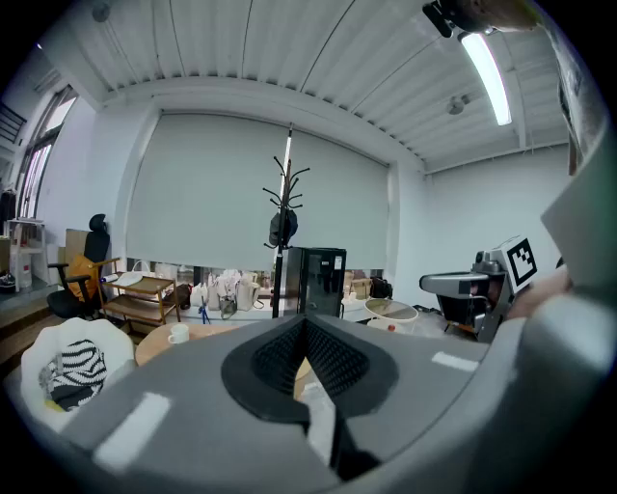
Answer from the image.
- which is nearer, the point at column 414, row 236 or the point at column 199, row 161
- Looks like the point at column 199, row 161.
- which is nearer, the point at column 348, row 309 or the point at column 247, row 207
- Looks like the point at column 247, row 207.
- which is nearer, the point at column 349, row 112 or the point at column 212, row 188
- Looks like the point at column 212, row 188.
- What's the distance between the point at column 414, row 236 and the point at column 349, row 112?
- Just about 7.3 ft.
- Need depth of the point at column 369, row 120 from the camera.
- 5.4 ft.
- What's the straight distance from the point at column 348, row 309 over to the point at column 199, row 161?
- approx 8.1 ft
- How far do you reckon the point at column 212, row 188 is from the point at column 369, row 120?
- My estimate is 7.6 ft.
